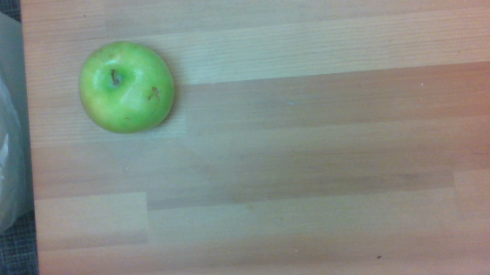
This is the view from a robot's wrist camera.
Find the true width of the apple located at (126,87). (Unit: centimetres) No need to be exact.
roughly 7 centimetres
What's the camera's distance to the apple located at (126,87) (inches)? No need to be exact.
Estimated at 14 inches.
